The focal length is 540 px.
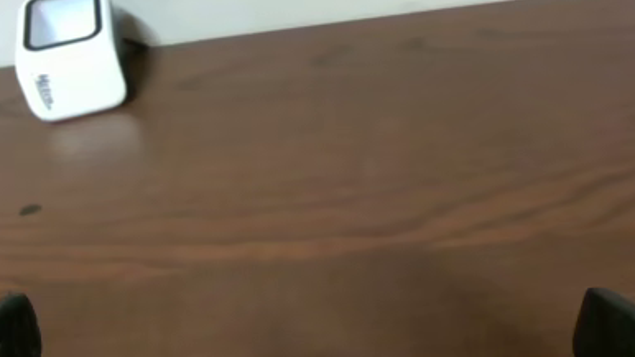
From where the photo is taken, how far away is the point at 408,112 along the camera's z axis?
42.2cm

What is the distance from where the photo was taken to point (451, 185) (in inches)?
13.77

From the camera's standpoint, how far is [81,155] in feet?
1.42

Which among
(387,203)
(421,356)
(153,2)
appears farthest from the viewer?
(153,2)

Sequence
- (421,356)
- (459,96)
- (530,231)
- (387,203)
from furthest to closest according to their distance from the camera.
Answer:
(459,96) > (387,203) > (530,231) > (421,356)

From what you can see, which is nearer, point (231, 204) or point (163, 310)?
point (163, 310)

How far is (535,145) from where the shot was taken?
0.37 metres

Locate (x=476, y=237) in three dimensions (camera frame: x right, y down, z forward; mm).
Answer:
(91, 34, 312)

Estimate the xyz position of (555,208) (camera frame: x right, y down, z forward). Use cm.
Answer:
(14.1, 1.7, 32.3)

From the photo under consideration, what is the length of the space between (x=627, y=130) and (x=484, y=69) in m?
0.13

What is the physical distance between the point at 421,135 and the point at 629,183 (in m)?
0.14

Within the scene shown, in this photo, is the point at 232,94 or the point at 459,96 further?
the point at 232,94

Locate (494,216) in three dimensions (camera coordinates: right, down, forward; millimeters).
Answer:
(105, 22, 323)

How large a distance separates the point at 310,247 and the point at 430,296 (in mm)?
76

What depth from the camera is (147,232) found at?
1.149ft

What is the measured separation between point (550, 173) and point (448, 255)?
9.9 cm

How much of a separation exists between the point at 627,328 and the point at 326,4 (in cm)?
53.0

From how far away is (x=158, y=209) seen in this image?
0.37 m

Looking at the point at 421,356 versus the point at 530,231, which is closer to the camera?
the point at 421,356

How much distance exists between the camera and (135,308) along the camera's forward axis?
0.989 ft

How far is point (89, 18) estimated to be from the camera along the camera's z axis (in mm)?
486

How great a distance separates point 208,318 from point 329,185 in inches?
4.84

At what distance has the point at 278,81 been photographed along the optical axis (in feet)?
1.61
